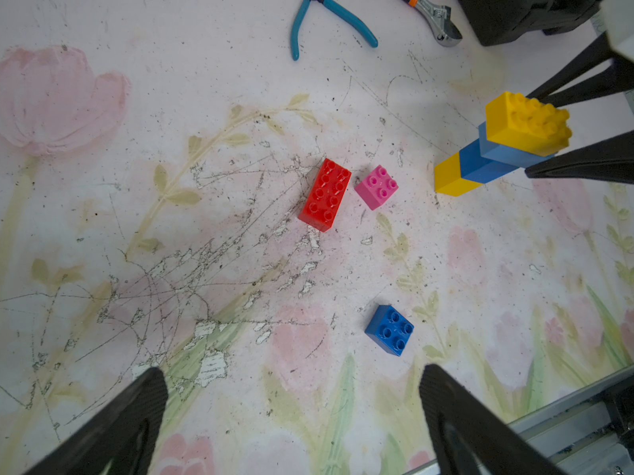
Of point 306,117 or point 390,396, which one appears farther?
point 306,117

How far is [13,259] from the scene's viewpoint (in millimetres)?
187

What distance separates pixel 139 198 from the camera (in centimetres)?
22.5

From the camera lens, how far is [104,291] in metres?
0.203

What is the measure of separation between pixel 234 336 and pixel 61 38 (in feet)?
1.021

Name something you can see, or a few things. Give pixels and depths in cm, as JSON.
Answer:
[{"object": "blue block", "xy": [494, 152], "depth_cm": 25.5}]

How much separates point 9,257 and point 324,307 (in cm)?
26.1

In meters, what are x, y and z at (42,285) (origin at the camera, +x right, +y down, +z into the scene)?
(-0.215, 0.035, 0.190)

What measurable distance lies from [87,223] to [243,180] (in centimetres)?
13.7

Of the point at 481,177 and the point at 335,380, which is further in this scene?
the point at 481,177

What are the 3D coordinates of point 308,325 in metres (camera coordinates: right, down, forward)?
(-0.009, 0.078, 0.254)

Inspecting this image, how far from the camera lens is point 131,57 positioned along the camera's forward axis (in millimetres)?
248

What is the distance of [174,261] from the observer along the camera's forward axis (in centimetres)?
22.5

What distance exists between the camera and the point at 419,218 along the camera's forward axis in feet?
1.053

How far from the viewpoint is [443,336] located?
299mm

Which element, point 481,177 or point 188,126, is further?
point 481,177

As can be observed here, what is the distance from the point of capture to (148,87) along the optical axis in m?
0.247

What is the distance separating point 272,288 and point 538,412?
32.0 cm
